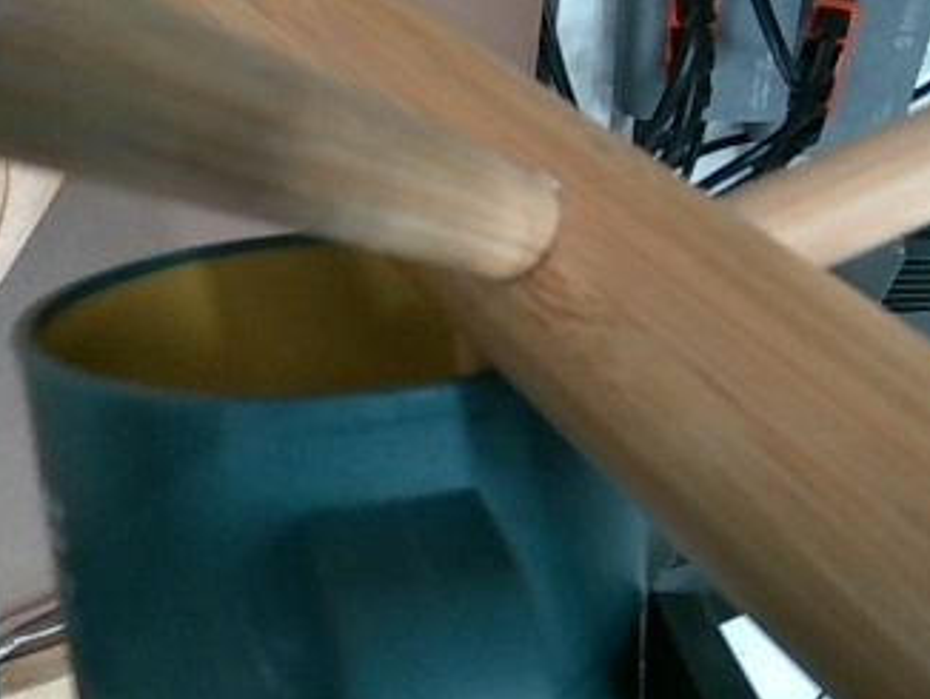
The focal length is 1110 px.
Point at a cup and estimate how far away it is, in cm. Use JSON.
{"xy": [338, 623], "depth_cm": 10.4}
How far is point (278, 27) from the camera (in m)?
0.134
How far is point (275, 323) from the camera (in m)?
0.143
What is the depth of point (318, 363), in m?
0.143
